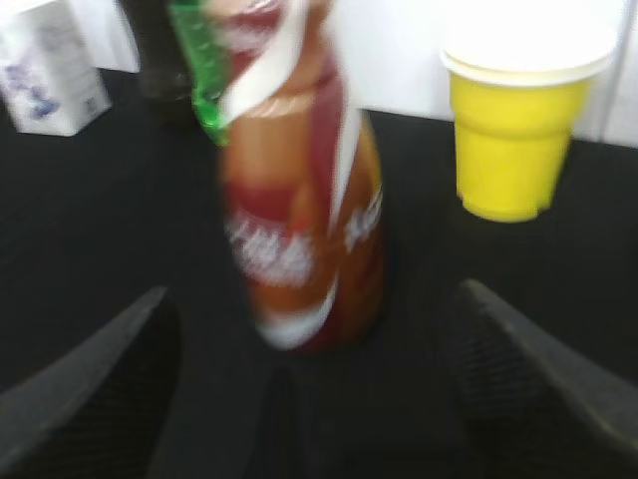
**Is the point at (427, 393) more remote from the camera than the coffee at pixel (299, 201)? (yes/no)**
Yes

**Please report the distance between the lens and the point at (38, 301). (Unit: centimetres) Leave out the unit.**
28.5

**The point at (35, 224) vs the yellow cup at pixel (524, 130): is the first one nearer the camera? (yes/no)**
No

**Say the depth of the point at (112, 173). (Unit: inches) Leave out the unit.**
15.1

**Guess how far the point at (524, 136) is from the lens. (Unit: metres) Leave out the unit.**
0.256

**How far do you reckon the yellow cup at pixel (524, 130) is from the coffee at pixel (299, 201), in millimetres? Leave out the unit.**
148

